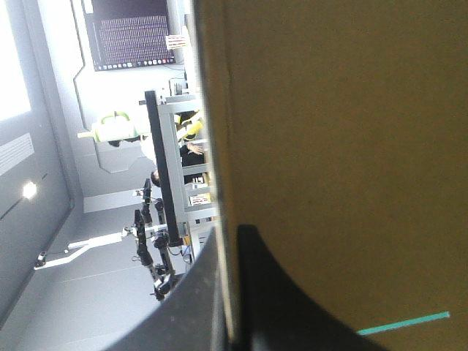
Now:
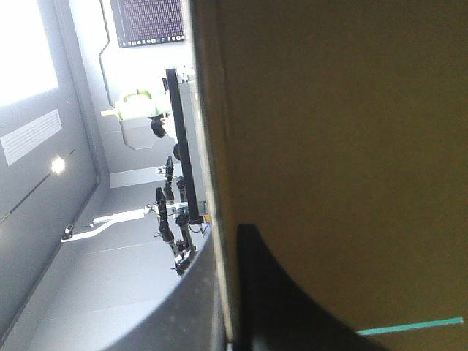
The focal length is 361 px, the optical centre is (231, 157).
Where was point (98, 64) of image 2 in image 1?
[72, 88]
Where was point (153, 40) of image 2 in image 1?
[130, 64]
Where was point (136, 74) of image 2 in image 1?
[112, 96]
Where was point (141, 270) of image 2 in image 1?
[118, 298]
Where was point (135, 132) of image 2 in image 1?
[111, 155]
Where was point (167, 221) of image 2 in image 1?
[146, 244]
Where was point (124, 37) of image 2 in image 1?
[100, 61]
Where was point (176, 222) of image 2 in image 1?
[155, 245]
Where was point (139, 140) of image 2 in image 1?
[115, 163]
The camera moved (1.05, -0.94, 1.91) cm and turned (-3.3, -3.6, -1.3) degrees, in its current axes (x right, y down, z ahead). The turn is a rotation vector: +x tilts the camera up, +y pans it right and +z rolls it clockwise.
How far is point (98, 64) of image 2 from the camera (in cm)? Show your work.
Same point in image 1: (72, 88)
Lens distortion: small
With the camera's turn undone = (72, 88) rotated by (3.3, 3.6, 1.3) degrees = (98, 65)
Shift in y = 65 - 64 = 1 px, too small to triangulate
Depth by eye: about 516.4 cm
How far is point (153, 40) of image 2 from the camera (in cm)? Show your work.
Same point in image 1: (130, 64)
Lens distortion: small
With the camera's turn undone = (130, 64) rotated by (3.3, 3.6, 1.3) degrees = (155, 41)
Shift in x = 155 - 153 = 2 px, too small to triangulate
Depth by eye: about 547.0 cm
